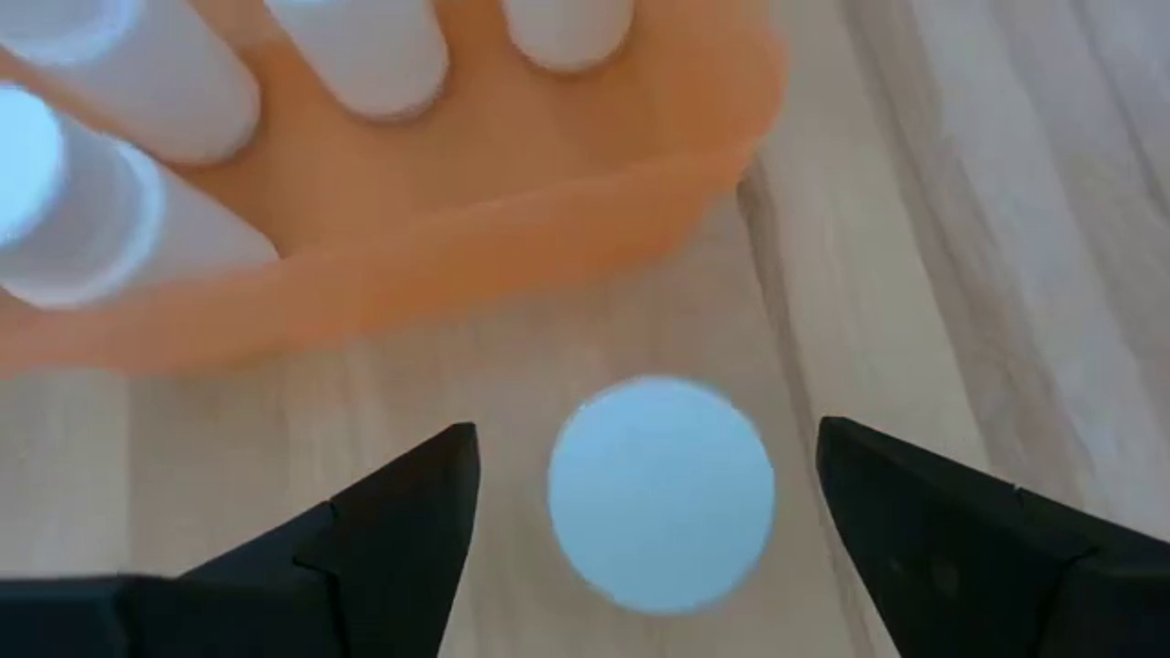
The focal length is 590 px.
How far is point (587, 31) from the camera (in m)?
0.171
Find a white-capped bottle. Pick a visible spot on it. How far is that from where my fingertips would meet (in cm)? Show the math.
Where the fingertips would meet: at (645, 438), depth ≈ 11.0 cm
White-capped bottle: at (567, 33), depth ≈ 17.0 cm
Ahead = object depth - fingertip depth = 17.0 - 11.0 = 6.0 cm
Right of the fingertips ≈ -1.7 cm
Down from the fingertips ≈ -10.6 cm
Total distance = sqrt(ahead^2 + right^2 + down^2) = sqrt(6.0^2 + (-1.7)^2 + (-10.6)^2) = 12.3 cm
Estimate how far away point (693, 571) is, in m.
0.084
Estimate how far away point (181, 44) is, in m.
0.155
